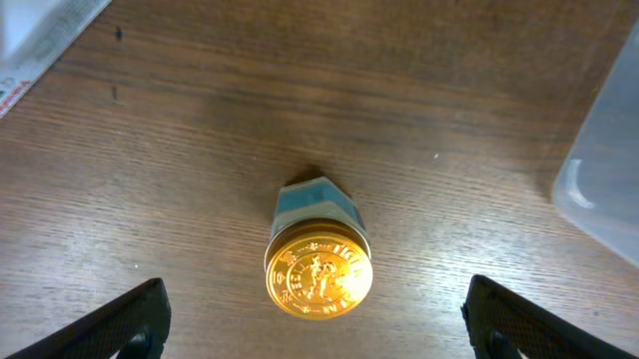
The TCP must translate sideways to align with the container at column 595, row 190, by 5.7 in to the right.
